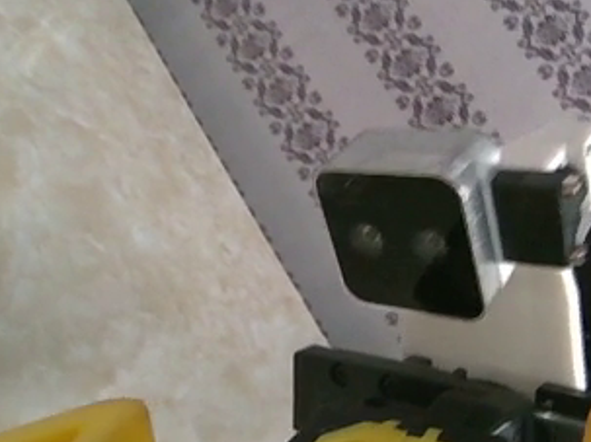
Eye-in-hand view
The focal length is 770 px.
Q1. camera distance: point column 305, row 316 less than point column 476, row 357? (Y/N)
A1. N

Q2. Camera-to-point column 106, row 439 range?
A2. 0.083 m

Q3. Check the photo: how much farther is point column 371, row 331 than point column 108, row 351?
A3. 0.285 m

Q4. From point column 106, row 439, how far is point column 108, row 351?
A4. 0.444 m

